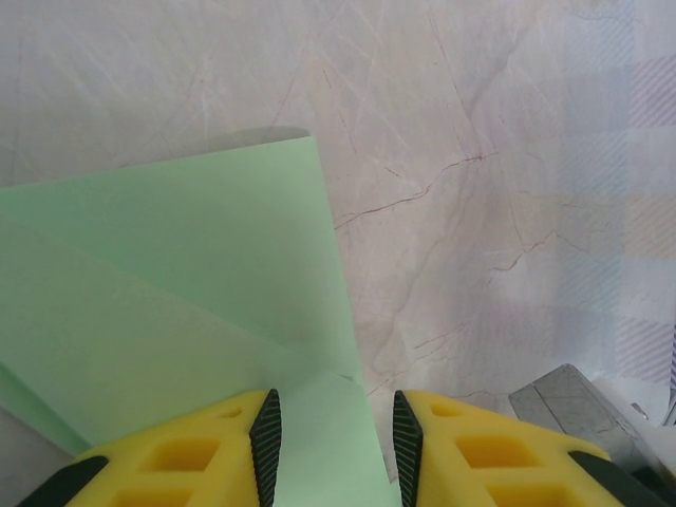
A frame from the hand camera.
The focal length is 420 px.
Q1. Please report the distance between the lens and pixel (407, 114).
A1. 0.124m

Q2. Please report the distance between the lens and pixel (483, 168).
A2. 0.158m

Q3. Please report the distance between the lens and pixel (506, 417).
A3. 0.074m

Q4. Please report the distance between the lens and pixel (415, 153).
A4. 0.128m

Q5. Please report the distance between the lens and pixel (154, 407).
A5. 0.079m

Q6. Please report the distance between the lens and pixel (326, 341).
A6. 0.108m

